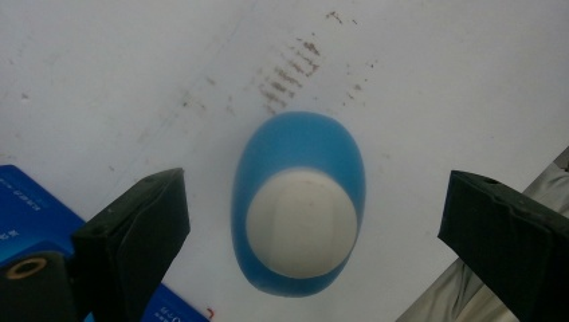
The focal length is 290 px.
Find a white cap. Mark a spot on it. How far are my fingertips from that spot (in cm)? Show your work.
Where the fingertips would meet: pixel (309, 180), depth ≈ 11.4 cm
White cap: pixel (301, 215), depth ≈ 8.0 cm
Forward = object depth - fingertip depth = 8.0 - 11.4 = -3.4 cm
Right of the fingertips ≈ -0.5 cm
Down from the fingertips ≈ 0.7 cm
Distance = sqrt(forward^2 + right^2 + down^2) = sqrt((-3.4)^2 + (-0.5)^2 + 0.7^2) = 3.5 cm
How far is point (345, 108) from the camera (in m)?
0.265
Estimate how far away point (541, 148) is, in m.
0.269
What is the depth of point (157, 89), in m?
0.265
